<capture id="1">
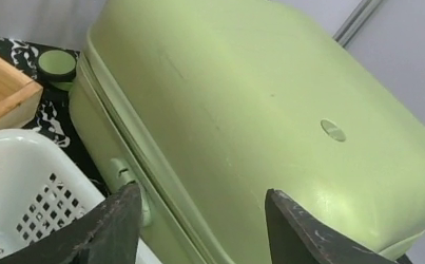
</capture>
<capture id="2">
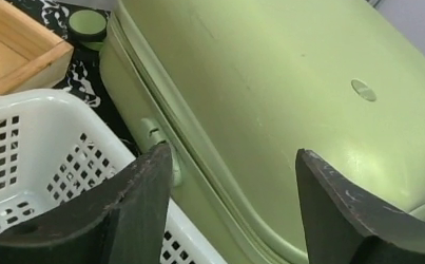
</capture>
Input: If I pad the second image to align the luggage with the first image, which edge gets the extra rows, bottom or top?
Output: top
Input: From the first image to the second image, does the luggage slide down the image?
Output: no
